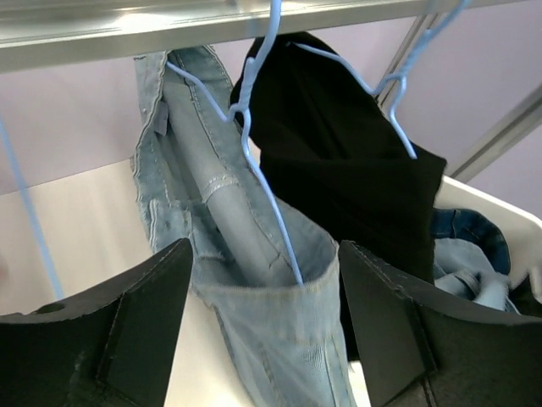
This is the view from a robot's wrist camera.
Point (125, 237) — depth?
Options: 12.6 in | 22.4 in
22.4 in
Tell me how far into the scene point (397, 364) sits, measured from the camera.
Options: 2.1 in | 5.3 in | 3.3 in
3.3 in
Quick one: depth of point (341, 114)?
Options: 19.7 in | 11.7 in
11.7 in
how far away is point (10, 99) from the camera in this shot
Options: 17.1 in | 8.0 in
17.1 in
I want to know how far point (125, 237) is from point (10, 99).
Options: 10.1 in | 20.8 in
10.1 in
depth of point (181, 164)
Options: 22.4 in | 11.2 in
11.2 in
